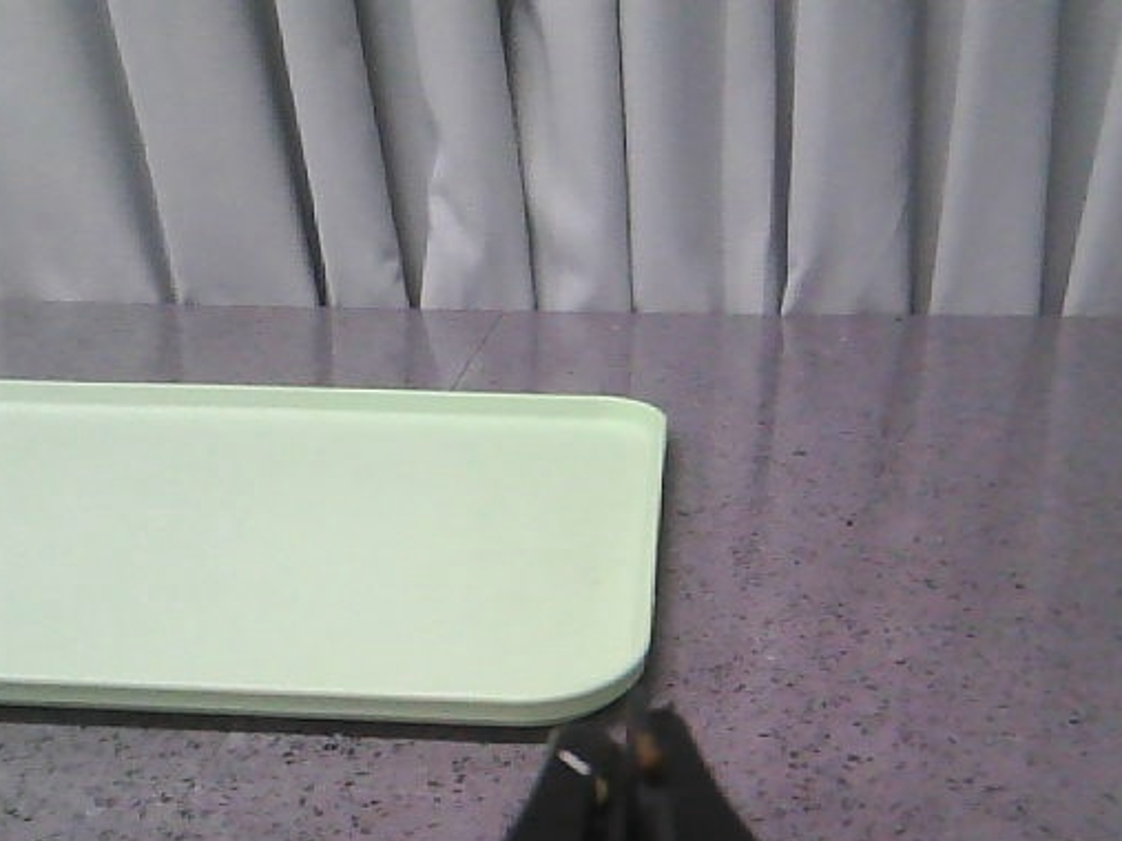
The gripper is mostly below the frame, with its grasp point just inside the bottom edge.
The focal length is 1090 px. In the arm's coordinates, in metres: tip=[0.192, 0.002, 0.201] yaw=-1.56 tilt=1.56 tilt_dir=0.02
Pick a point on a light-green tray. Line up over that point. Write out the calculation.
Light-green tray: at (255, 541)
Spot straight below the gripper: below the picture
Gap right in the picture ~ -0.135 m
Gap up in the picture ~ 0.266 m
Picture right, in the arm's axes = (cos(yaw), sin(yaw)) = (cos(-1.56), sin(-1.56)) = (0.011, -1.000)
Picture up, in the arm's axes = (-sin(yaw), cos(yaw)) = (1.000, 0.011)
Move = gap right * picture right + gap up * picture up = -0.135 * (0.011, -1.000) + 0.266 * (1.000, 0.011) = (0.265, 0.138) m
Goal = tip + move = (0.192, 0.002) + (0.265, 0.138) = (0.457, 0.140) m
Distance to move = sqrt(0.265**2 + 0.138**2) = 0.299 m
Lined up before the move (within 0.02 m)? 0.299 >= 0.02, so no
